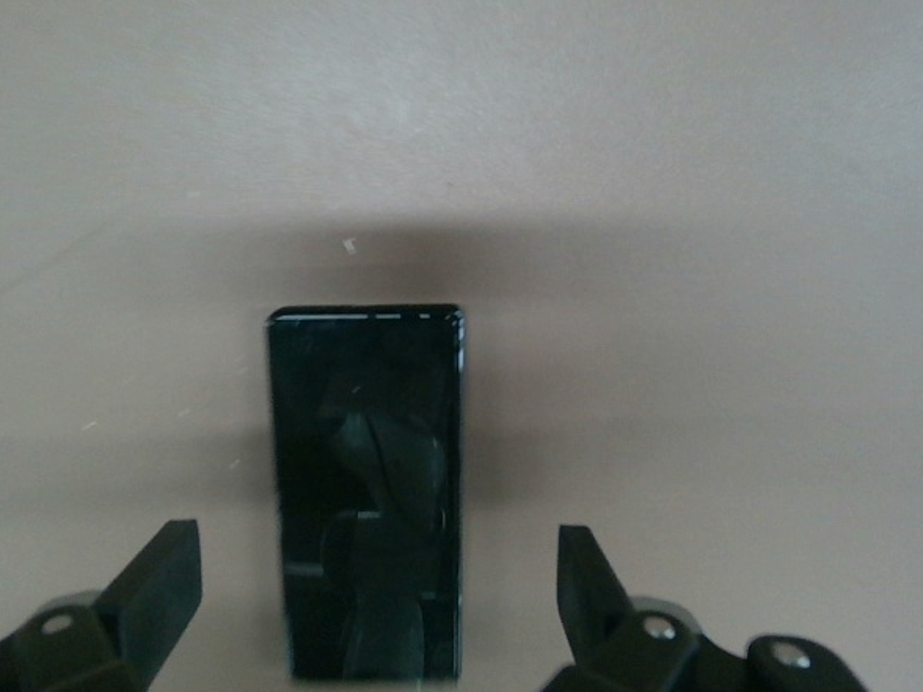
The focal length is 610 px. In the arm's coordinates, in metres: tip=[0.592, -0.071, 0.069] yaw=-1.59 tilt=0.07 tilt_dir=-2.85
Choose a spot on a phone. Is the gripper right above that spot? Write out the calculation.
Phone: at (366, 378)
Going straight down, the gripper lands at: (389, 457)
Error right in the image ≈ -0.008 m
Error up in the image ≈ 0.029 m
Image right, in the arm's axes = (cos(yaw), sin(yaw)) = (cos(-1.59), sin(-1.59)) = (-0.019, -1.000)
Image up, in the arm's axes = (-sin(yaw), cos(yaw)) = (1.000, -0.019)
Move = error right × image right + error up × image up = -0.008 × (-0.019, -1.000) + 0.029 × (1.000, -0.019) = (0.029, 0.007) m
Target = tip + move = (0.592, -0.071) + (0.029, 0.007) = (0.621, -0.064) m
Length of the move = √(0.029² + 0.007²) = 0.030 m
Lined up (within 0.02 m)? 0.030 ≥ 0.02, so no
